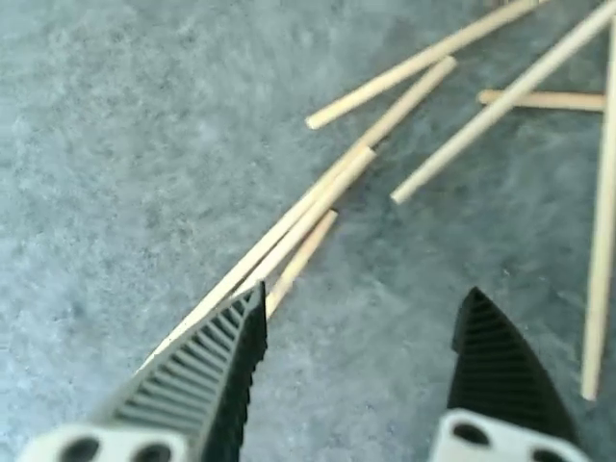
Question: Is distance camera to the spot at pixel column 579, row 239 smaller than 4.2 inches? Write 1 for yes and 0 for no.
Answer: 0

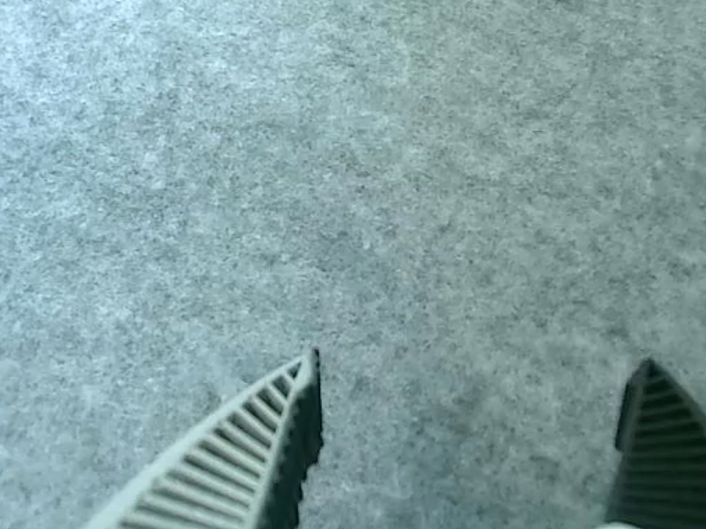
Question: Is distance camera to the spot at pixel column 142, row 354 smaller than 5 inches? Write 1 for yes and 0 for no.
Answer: 0

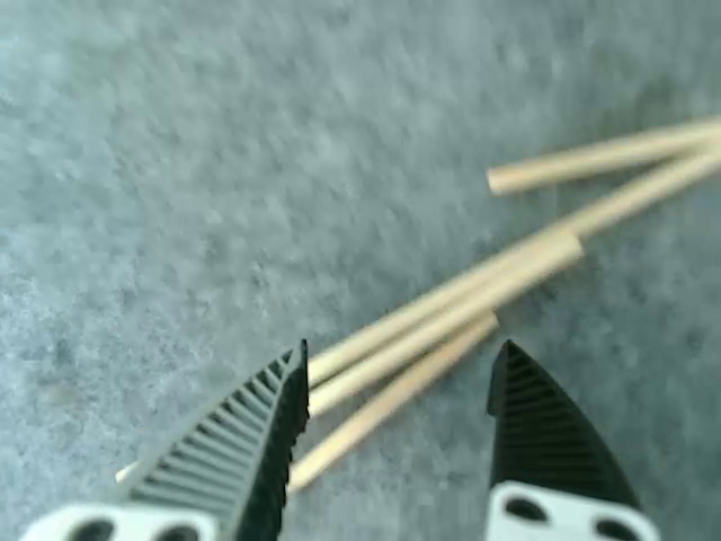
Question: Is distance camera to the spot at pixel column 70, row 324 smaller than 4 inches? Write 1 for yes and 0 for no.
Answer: 0

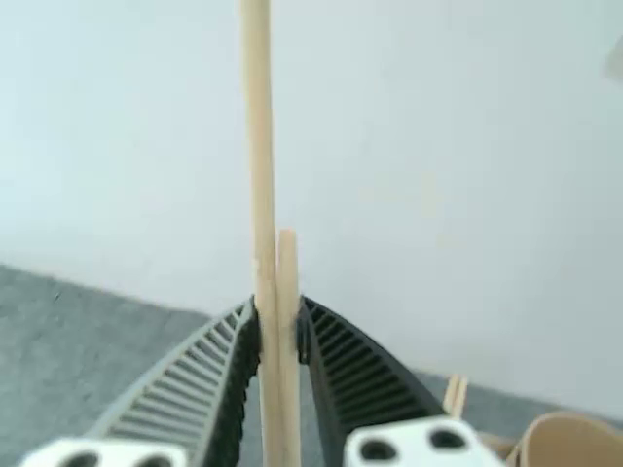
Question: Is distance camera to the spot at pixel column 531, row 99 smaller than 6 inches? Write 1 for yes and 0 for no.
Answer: 0

